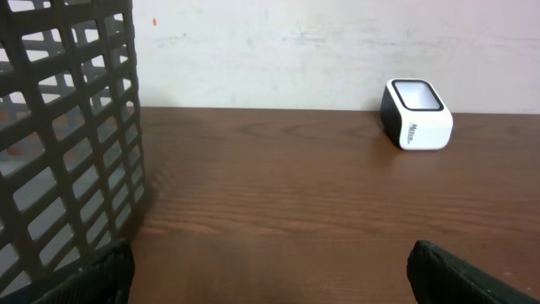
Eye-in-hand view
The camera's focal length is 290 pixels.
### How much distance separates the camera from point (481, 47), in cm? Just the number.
54.6

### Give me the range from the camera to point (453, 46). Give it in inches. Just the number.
21.4

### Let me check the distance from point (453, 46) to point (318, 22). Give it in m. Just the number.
0.265

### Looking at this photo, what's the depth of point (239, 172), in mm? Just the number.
415

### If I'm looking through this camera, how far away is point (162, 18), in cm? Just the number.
50.6

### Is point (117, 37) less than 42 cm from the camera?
yes

